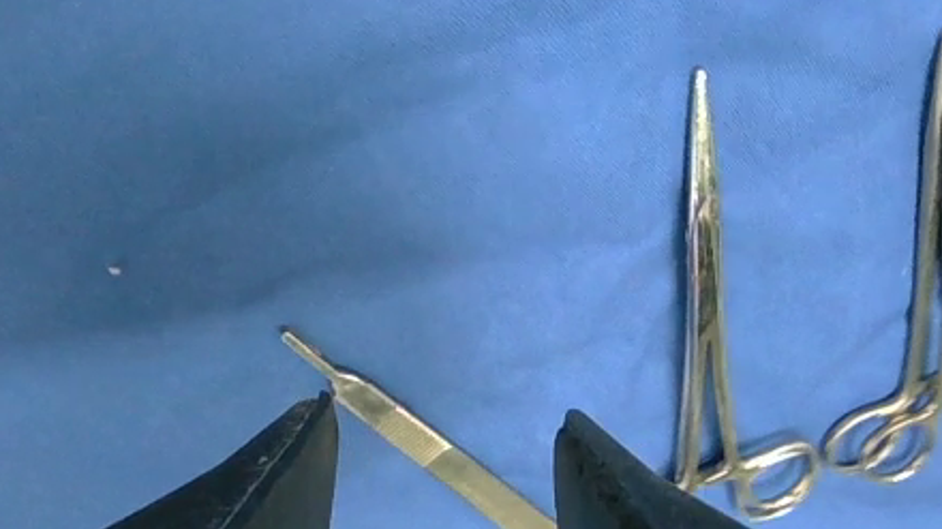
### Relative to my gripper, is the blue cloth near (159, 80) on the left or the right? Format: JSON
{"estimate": "left"}

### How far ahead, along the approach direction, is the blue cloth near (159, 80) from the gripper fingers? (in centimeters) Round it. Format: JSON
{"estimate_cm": 4}

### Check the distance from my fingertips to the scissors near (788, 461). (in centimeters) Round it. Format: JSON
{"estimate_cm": 14}

